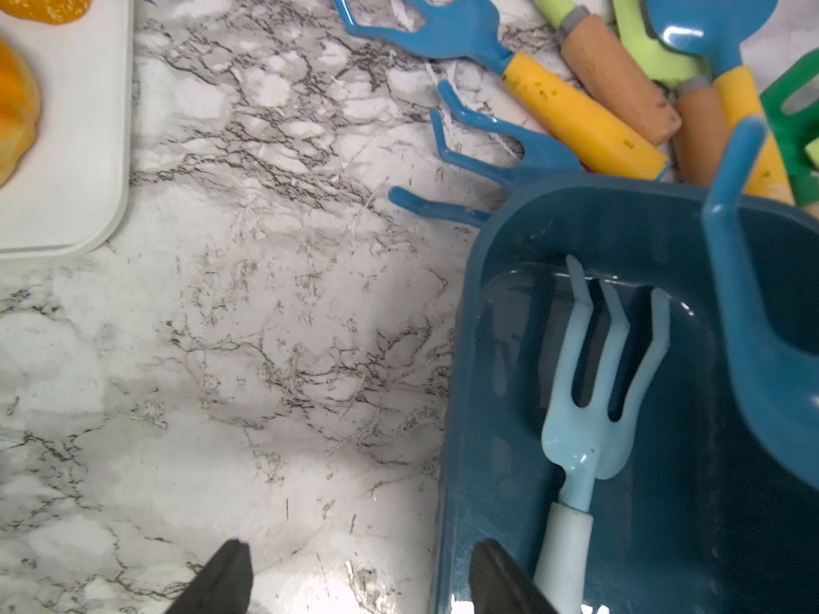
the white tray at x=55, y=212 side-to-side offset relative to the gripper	Left 169 millimeters.
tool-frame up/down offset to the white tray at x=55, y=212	Up 54 millimeters.
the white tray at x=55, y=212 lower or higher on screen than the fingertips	Higher.
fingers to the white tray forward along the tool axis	160 millimeters.
